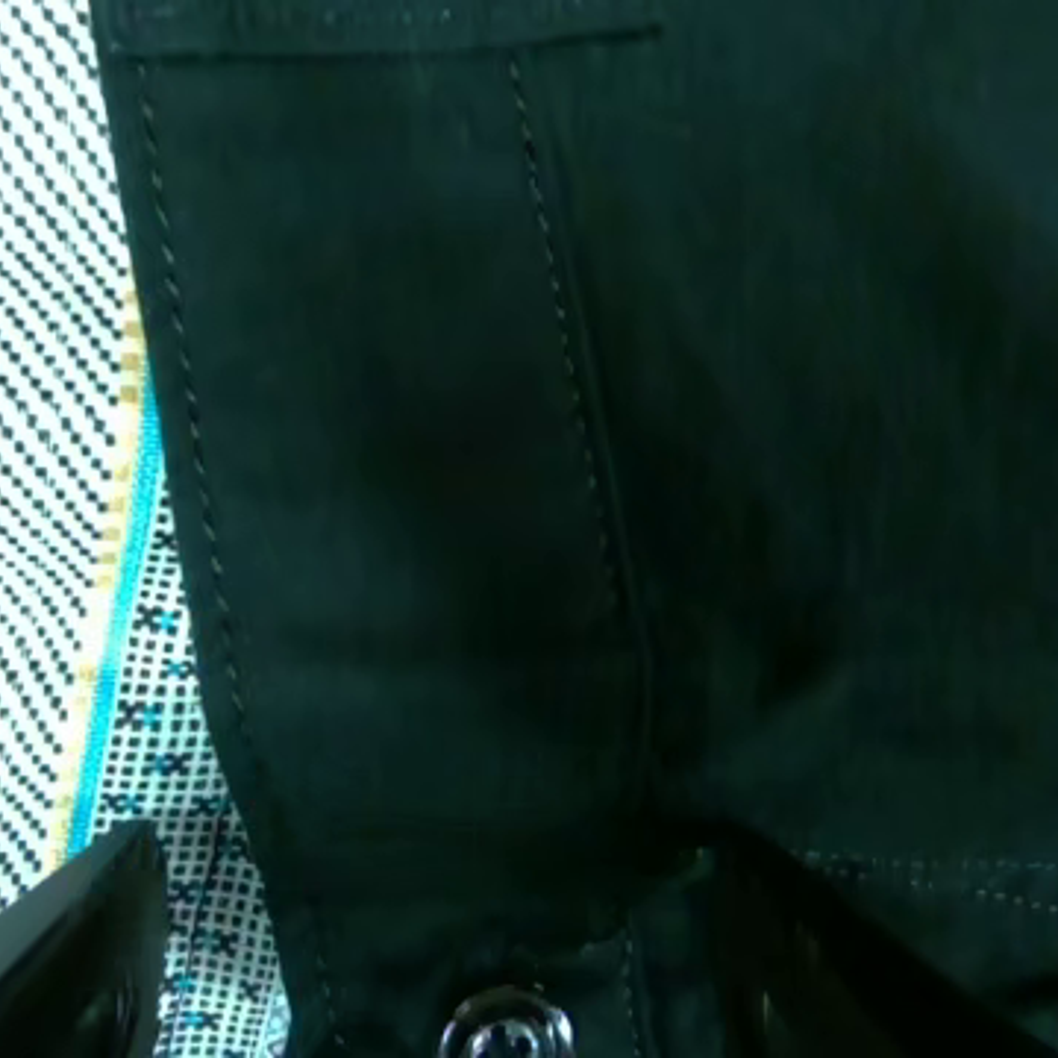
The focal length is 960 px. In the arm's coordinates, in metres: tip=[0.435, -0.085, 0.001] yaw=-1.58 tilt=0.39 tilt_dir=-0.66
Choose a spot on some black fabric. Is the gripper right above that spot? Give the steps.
Black fabric: pixel (768, 351)
Going straight down, the gripper lands at: (417, 829)
Error right in the image ≈ 0.041 m
Error up in the image ≈ 0.052 m
Image right, in the arm's axes = (cos(yaw), sin(yaw)) = (cos(-1.58), sin(-1.58)) = (-0.009, -1.000)
Image up, in the arm's axes = (-sin(yaw), cos(yaw)) = (1.000, -0.009)
Move = error right · image right + error up · image up = 0.041 · (-0.009, -1.000) + 0.052 · (1.000, -0.009) = (0.052, -0.041) m
Target = tip + move = (0.435, -0.085) + (0.052, -0.041) = (0.487, -0.126) m
Distance to move = √(0.052² + (-0.041)²) = 0.066 m
Lined up (within 0.02 m)? 0.066 ≥ 0.02, so no
